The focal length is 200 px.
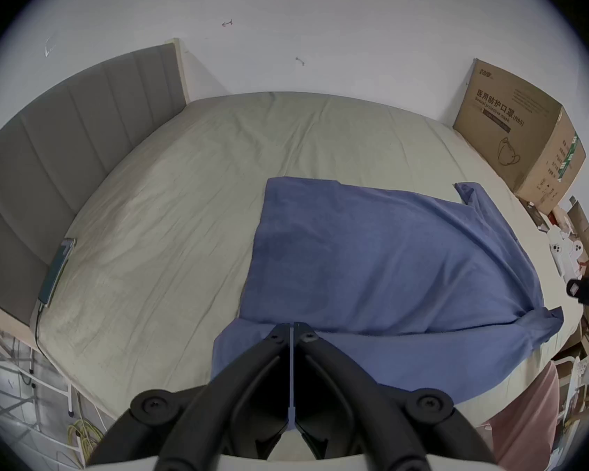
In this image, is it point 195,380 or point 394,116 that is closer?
point 195,380

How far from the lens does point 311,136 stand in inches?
18.43

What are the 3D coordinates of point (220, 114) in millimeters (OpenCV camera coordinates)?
(-261, -438, 594)

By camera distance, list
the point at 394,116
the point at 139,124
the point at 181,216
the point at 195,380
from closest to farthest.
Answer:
the point at 195,380
the point at 181,216
the point at 139,124
the point at 394,116

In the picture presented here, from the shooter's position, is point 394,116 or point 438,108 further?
point 438,108

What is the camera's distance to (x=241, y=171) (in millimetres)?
367

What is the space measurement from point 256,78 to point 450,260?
1.031m

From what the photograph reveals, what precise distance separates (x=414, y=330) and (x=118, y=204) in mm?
575

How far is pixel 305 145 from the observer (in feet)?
1.429

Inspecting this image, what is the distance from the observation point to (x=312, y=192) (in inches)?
13.05

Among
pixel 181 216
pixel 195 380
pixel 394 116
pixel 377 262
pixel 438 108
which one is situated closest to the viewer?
pixel 195 380

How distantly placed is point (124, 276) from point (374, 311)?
35.1cm

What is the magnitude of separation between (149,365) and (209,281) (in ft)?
0.438

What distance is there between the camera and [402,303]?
0.705 feet

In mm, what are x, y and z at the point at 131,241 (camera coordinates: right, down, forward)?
(-274, 7, 261)

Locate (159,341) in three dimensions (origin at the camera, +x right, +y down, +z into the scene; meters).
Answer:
(-0.158, 0.124, 0.175)

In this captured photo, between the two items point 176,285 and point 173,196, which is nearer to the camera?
point 176,285

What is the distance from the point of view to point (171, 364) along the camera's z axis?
16.1 cm

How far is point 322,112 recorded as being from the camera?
59.9 centimetres

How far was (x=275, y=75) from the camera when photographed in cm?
74.1

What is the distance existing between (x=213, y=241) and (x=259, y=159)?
8.51 inches

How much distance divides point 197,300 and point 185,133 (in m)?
0.537

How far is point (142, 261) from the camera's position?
24.0 cm
